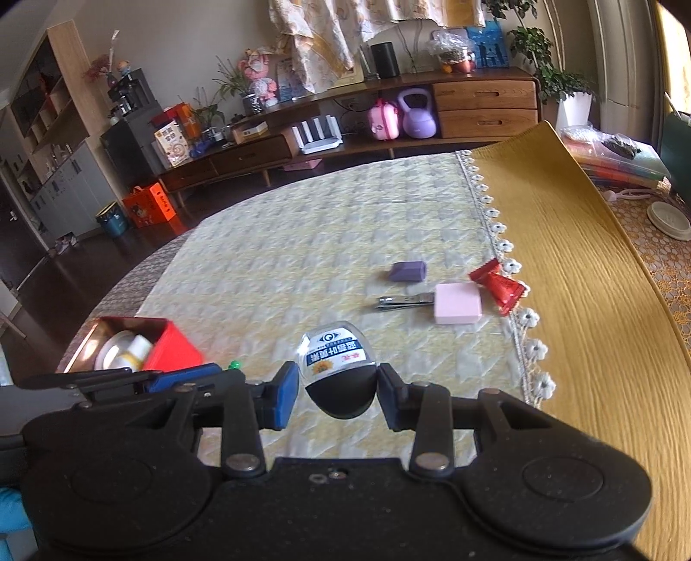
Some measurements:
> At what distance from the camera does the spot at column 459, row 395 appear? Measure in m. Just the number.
0.225
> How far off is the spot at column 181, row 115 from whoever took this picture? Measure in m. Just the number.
1.894
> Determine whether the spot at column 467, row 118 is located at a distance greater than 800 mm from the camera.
Yes.
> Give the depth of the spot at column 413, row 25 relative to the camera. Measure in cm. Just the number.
123.9
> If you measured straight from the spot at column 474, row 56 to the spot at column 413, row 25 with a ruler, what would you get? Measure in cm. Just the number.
40.3
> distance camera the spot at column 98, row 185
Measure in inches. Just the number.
90.2
